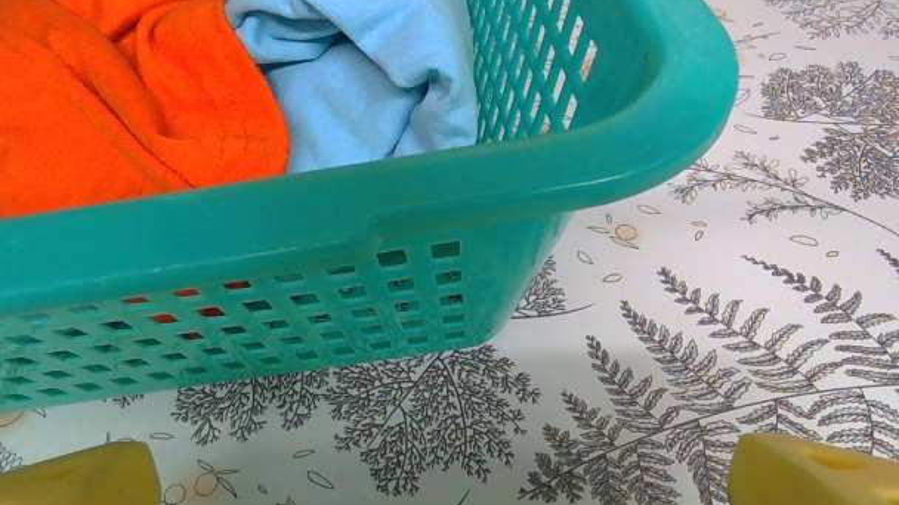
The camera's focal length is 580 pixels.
**Horizontal direction for moving the orange shirt at (116,76) to the light-blue shirt at (367,46)? (left/right)
A. left
B. right**
B

**Moving the gripper 30 cm ahead, are its fingertips carried past the light-blue shirt at (367,46)?
A. Yes
B. No**
A

